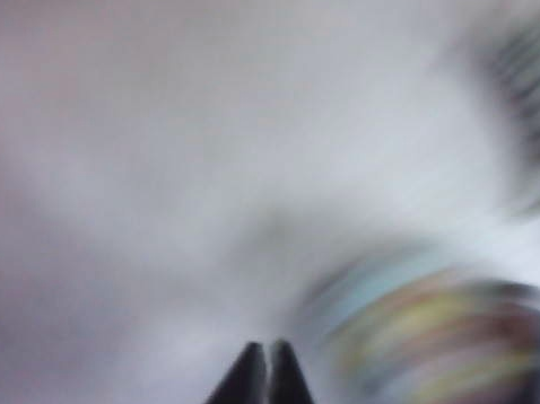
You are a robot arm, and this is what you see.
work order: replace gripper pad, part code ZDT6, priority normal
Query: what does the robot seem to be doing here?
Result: moving its gripper over a pale surface
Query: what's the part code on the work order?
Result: ZDT6
Query: Is the gripper currently to the right of the spot at (459, 351), so that it must move left?
Result: no
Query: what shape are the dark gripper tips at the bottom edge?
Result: they look like two narrow, pointed wedges side by side.
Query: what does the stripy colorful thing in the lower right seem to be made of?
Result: can't tell, it's too blurry
